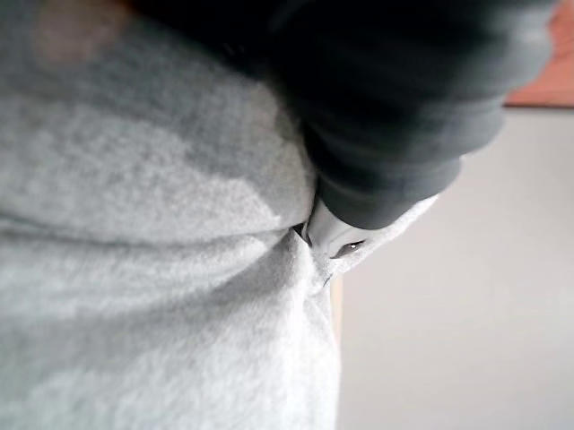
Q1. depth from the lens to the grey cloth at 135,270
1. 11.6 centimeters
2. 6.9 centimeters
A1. 2

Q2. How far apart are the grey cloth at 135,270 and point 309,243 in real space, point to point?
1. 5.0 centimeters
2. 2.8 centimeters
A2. 1

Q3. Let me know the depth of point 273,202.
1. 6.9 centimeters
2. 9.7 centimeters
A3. 1

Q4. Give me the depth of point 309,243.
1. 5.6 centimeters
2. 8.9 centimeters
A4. 2

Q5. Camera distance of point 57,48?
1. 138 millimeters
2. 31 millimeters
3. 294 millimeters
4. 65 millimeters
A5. 4

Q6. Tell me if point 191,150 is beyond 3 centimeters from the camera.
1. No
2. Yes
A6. 2

